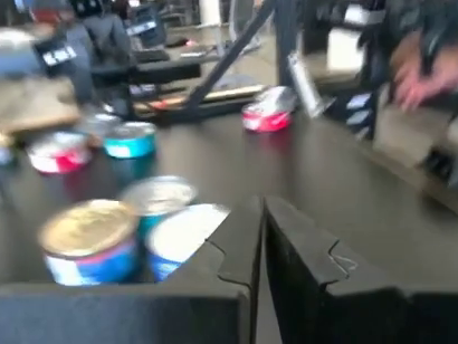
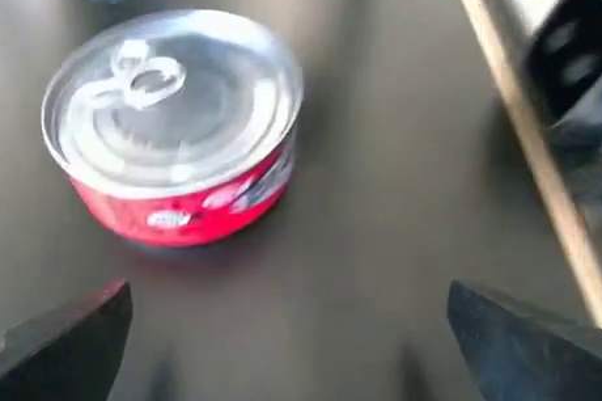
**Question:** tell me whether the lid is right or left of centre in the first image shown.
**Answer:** left

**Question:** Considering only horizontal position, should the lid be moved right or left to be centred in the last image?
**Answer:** right

